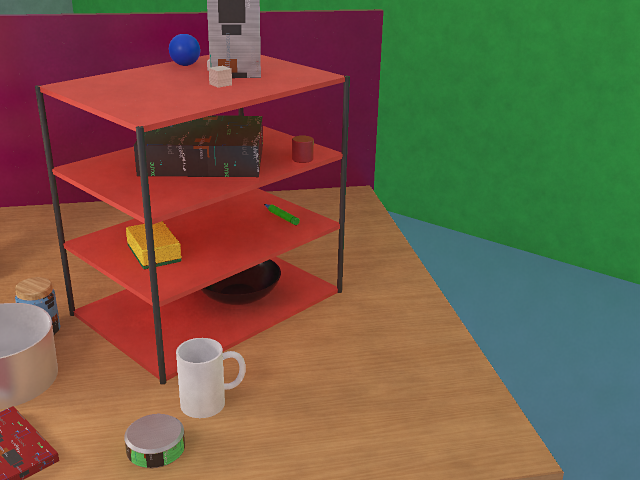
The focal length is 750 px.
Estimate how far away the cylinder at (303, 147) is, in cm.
132.7
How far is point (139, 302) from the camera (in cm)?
145.1
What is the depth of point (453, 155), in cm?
327.8
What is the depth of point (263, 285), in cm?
150.0
